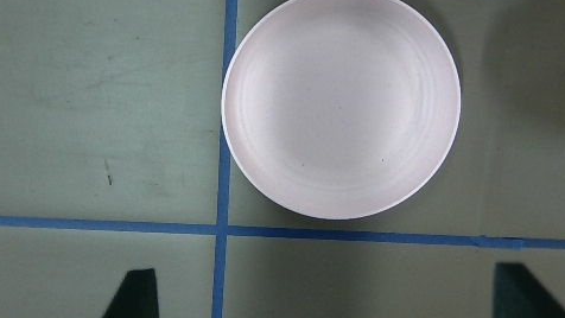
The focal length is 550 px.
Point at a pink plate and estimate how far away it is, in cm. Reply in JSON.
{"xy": [342, 83], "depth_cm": 47.3}
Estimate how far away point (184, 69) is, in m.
0.47
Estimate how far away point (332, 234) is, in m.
0.51
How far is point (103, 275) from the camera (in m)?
0.51
